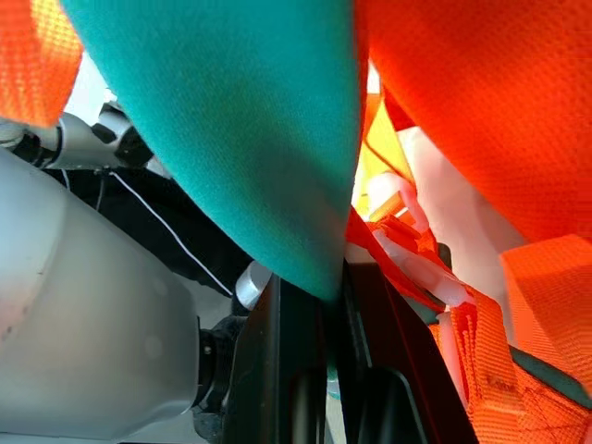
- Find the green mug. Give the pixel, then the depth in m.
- Can't see any green mug
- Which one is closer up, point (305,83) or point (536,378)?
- Point (305,83)
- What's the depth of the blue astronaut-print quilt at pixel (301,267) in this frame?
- Blue astronaut-print quilt not found
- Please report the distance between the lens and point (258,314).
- 0.065 meters
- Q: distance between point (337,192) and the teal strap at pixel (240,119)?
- 0.024 meters
